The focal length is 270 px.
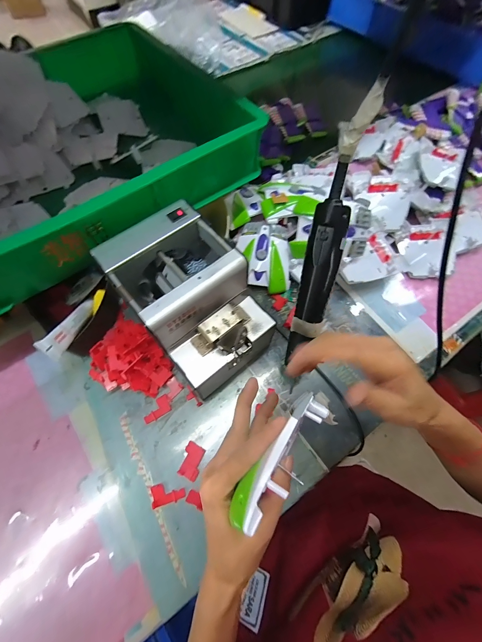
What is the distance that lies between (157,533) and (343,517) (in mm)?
221

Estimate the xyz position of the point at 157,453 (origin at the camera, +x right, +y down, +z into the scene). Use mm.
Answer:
(-106, 167, 339)

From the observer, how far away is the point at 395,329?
0.410m

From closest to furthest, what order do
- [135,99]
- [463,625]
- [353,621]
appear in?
[463,625] → [353,621] → [135,99]

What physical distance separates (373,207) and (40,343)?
1.708 ft

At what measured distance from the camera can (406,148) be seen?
545 millimetres

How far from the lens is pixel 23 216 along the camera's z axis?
0.342 m

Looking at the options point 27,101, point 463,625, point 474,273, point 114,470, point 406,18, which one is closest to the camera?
point 463,625

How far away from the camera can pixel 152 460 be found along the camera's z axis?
33.5 centimetres

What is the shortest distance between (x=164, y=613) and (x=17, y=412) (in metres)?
0.292

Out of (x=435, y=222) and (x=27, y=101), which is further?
(x=435, y=222)

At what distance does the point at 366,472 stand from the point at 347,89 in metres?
1.157

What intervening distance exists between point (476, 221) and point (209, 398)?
1.730 feet

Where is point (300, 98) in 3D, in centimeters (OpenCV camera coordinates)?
(27.5, -102.4, 123.5)

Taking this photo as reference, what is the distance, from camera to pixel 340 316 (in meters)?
0.421

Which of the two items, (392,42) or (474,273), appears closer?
(474,273)

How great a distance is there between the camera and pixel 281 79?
1199 mm

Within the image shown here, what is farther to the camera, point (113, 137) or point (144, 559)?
point (113, 137)

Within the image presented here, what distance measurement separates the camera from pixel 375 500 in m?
0.338

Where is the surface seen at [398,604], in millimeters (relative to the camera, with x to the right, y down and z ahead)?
(117, 211, 199)

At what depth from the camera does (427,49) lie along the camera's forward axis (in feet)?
2.362

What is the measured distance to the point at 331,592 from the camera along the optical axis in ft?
0.813

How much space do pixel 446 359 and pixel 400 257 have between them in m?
0.167
